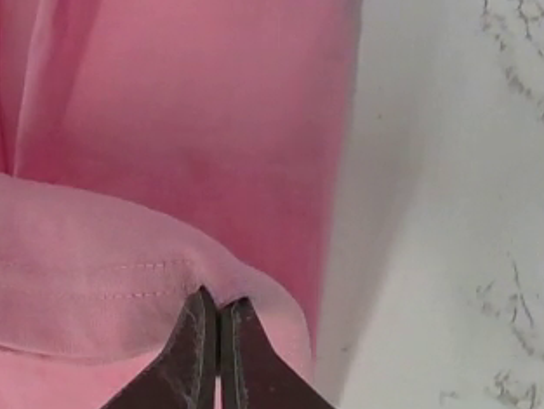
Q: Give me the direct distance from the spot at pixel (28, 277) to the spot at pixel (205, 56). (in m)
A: about 0.103 meters
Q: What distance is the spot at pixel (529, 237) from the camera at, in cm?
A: about 22.0 centimeters
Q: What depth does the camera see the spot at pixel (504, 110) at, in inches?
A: about 8.5 inches
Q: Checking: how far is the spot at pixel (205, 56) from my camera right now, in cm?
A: about 23.3 centimeters
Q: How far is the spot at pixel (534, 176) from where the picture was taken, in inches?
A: about 8.5 inches
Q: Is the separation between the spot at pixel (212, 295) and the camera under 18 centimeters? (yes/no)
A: yes
